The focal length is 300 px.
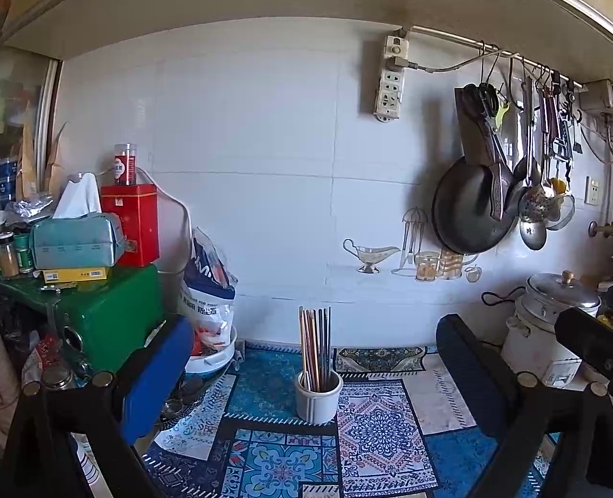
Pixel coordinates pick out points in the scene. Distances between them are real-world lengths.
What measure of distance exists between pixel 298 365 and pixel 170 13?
92.8 cm

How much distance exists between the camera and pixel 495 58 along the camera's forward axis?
1.703 ft

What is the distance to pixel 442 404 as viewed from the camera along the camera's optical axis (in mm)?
563

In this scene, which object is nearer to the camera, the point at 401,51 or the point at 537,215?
the point at 401,51

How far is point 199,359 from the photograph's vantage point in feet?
1.828

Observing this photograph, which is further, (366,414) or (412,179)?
(412,179)

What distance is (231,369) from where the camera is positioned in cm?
68.0

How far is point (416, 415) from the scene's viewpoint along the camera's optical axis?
53.9 centimetres

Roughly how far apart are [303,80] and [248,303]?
1.799ft

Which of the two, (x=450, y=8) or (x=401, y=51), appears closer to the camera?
(x=450, y=8)

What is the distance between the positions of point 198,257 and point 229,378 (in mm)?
302

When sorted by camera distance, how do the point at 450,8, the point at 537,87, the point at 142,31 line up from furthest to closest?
the point at 142,31, the point at 537,87, the point at 450,8

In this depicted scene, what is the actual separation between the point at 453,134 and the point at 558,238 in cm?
47.3

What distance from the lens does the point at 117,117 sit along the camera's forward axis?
61.4cm

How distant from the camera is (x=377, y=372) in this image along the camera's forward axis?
0.698 meters

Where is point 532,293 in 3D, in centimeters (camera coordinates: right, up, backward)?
(54.2, -11.7, -55.4)

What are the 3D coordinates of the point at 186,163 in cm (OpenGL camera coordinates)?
(-28.8, 20.1, -64.1)

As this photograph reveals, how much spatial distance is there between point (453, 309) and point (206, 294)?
0.613 m

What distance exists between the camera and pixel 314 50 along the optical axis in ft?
1.822

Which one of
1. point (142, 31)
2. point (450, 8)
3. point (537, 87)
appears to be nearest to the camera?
point (450, 8)

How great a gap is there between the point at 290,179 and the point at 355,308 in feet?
1.138

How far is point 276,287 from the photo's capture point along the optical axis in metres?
0.710

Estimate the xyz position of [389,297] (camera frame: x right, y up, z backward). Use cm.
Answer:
(20.5, -12.1, -70.3)
